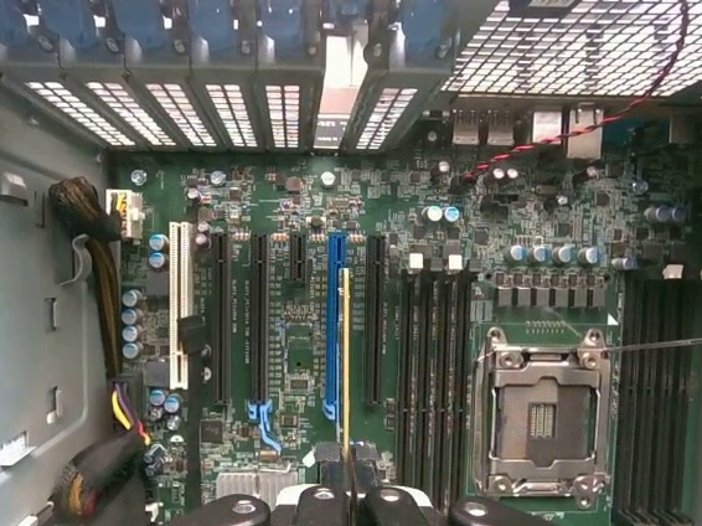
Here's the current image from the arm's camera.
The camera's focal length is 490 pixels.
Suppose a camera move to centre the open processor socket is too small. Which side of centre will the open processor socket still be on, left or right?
Right.
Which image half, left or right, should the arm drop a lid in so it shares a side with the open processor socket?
Right.
